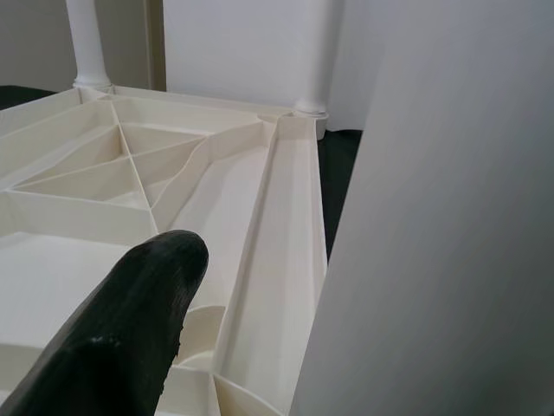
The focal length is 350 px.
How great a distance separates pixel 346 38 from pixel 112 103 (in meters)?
0.323

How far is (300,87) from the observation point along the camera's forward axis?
50.0cm

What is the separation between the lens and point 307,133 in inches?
19.74

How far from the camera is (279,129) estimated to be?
48.7 centimetres

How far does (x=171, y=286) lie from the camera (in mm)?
75

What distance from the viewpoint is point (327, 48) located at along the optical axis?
473 mm

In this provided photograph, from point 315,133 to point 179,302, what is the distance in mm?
432

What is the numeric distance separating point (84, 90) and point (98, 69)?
0.120ft

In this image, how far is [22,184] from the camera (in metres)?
0.230

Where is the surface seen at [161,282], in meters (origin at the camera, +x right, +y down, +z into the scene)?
(-0.024, 0.016, 0.072)

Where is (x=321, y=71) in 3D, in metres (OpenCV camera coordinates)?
(0.061, -0.182, 0.485)

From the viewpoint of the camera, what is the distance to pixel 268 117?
489 mm

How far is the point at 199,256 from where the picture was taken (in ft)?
0.297

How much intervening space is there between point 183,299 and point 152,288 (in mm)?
12

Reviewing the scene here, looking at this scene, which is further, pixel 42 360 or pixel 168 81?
pixel 168 81

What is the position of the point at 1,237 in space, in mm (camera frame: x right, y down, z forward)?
(-176, 22, 224)

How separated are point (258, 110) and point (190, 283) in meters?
0.445

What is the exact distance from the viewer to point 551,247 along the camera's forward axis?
102mm

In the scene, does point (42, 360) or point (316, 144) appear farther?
point (316, 144)

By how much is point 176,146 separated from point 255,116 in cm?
17.3

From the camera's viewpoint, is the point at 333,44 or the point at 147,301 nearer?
the point at 147,301
